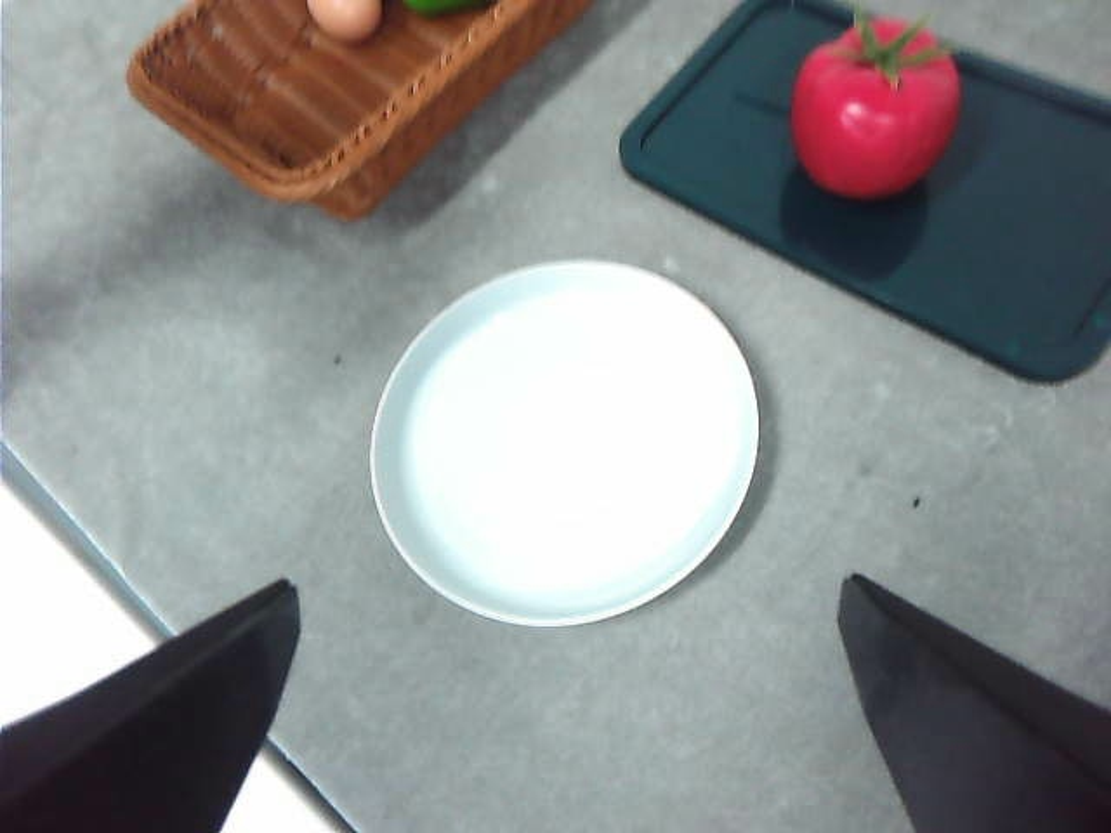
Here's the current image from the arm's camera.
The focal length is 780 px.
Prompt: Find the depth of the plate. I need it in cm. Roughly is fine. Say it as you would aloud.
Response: thirty-eight centimetres

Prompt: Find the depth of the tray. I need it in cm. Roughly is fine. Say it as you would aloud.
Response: thirty-nine centimetres

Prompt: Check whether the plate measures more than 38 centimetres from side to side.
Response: no

